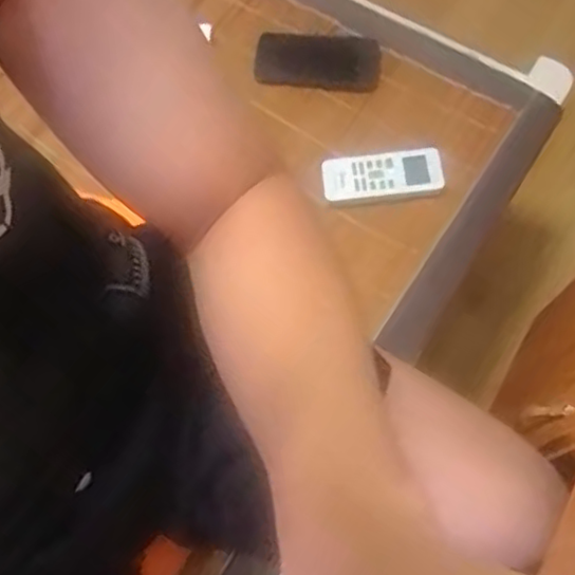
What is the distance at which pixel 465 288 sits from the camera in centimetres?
127.0

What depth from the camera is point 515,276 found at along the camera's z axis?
1246mm

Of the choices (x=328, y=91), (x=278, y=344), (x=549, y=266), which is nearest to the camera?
(x=278, y=344)

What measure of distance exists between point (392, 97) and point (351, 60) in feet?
0.234

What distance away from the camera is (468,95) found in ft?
2.643

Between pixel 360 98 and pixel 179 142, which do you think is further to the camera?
pixel 360 98

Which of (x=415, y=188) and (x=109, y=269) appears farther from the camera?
(x=415, y=188)

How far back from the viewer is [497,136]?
2.561ft

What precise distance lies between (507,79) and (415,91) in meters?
0.120

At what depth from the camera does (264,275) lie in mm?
319

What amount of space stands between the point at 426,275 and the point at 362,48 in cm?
29.8

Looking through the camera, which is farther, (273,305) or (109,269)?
(109,269)

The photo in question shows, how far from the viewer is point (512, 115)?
0.777 metres

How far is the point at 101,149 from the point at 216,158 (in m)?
0.057

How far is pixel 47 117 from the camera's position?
1.073ft

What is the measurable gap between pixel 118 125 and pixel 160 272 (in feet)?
0.876

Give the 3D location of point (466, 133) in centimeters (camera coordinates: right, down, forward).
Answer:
(20.8, -17.8, 79.7)

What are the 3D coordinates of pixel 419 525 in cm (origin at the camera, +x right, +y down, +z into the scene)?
(4.3, 7.7, 21.9)

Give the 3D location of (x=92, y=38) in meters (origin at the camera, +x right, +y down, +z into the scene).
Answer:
(-0.082, -0.104, 0.282)

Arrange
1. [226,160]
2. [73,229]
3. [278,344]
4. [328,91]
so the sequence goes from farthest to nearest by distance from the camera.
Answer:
[328,91], [73,229], [226,160], [278,344]

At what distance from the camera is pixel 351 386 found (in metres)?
0.279

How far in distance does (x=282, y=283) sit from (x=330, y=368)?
50mm

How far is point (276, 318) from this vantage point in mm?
306
